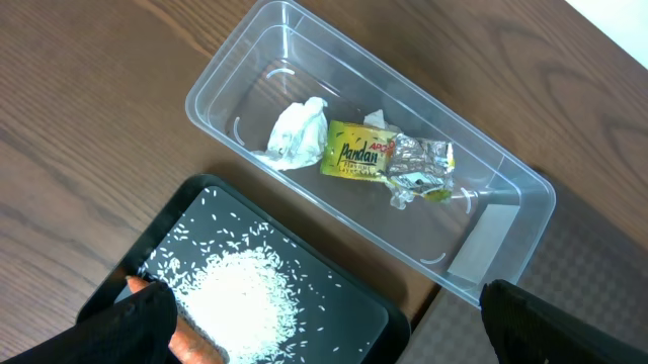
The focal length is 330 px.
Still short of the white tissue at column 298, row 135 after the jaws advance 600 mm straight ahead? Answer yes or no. No
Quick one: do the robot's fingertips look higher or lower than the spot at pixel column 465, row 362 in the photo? In the photo, the robot's fingertips appear higher than the spot at pixel column 465, row 362.
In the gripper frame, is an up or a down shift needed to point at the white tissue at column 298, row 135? Go down.
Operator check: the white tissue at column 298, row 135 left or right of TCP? That's left.
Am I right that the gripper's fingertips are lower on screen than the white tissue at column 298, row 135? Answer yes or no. Yes.
